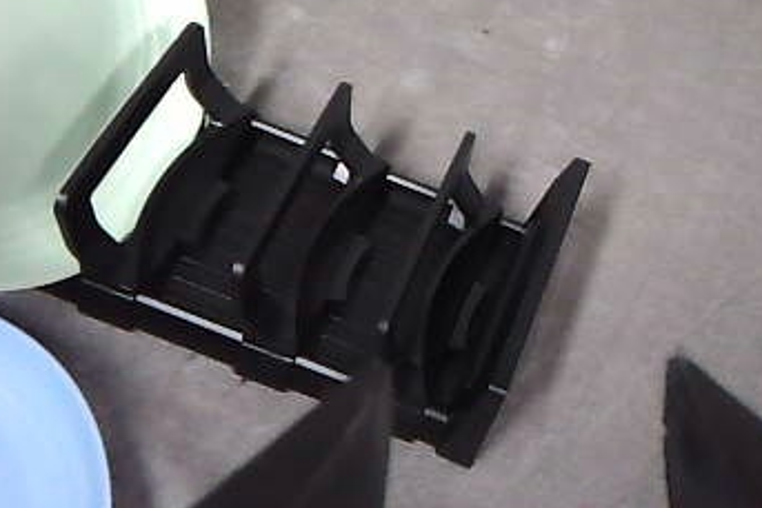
Q: Relative to my fingertips, how far to the side is the dish rack at column 263, row 278? No need to be exact.
A: 11 cm to the left
Q: How far in front of the tool tip does the dish rack at column 263, row 278 sit along the tool axis, ignoring sideways offset? No need to be exact.
A: 28 cm
